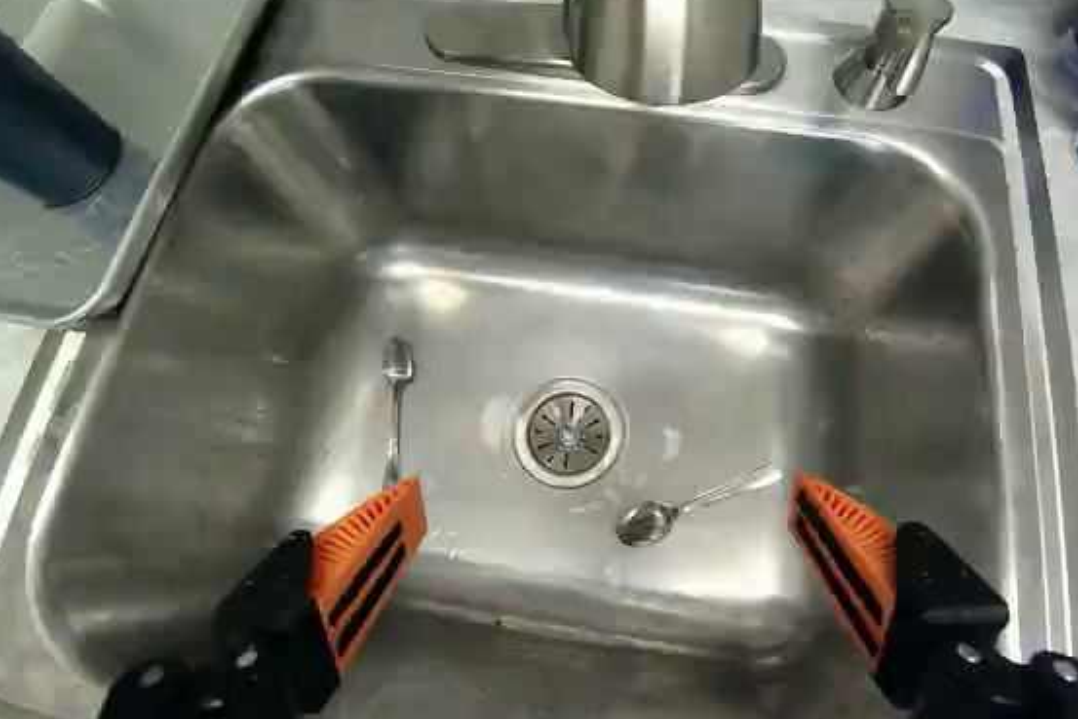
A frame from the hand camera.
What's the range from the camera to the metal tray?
35.4 centimeters

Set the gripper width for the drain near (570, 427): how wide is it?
11.2 centimeters

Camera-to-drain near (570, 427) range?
48.4 centimeters

